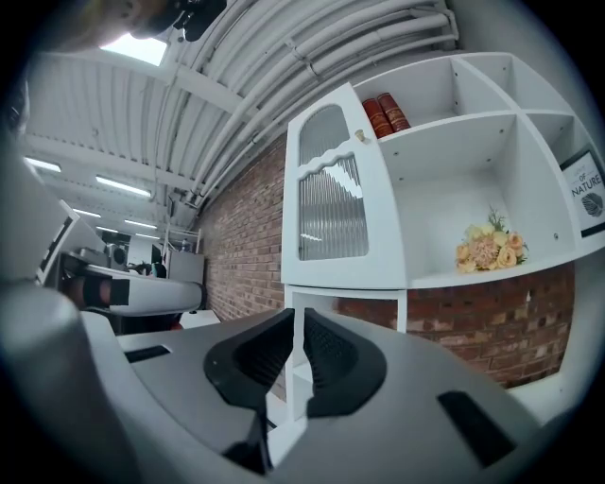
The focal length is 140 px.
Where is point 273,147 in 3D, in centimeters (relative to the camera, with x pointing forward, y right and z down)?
(123.4, -27.6, -90.1)

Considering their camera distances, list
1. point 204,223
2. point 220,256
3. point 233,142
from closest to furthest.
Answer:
point 233,142 → point 220,256 → point 204,223

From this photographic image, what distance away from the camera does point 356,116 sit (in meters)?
0.291

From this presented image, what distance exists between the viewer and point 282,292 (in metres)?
0.835

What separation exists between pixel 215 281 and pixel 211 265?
321 mm

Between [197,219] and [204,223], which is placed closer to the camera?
[204,223]

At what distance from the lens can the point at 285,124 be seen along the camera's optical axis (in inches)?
43.60

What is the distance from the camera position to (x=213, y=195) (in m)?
2.415

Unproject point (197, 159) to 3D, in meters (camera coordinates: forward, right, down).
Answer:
(1.792, -1.675, -1.296)

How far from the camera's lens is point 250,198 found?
4.293 ft

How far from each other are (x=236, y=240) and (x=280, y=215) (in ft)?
2.184

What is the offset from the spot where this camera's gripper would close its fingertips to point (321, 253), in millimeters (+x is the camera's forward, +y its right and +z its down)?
(214, 52, -22)

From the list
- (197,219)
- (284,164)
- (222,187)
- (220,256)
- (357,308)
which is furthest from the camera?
(197,219)

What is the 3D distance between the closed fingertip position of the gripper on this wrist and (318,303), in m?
0.397

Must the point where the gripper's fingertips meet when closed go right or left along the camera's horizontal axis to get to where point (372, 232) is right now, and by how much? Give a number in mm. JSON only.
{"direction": "right", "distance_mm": 136}

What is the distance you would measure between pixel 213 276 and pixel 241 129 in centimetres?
188.9

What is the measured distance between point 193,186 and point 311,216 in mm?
2434

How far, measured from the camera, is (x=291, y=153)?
1.489 ft

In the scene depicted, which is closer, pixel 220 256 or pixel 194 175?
pixel 220 256

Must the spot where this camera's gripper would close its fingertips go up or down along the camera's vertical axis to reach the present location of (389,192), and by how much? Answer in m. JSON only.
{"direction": "up", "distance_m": 0.141}

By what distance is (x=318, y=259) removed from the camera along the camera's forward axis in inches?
12.80

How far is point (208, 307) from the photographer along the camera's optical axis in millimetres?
1745

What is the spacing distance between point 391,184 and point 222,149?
199.8 centimetres

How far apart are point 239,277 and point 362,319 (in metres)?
1.066

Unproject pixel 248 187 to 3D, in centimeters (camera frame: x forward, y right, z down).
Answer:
(141.3, -57.3, -56.1)

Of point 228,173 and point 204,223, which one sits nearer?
point 228,173

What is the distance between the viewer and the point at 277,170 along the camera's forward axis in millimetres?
1095
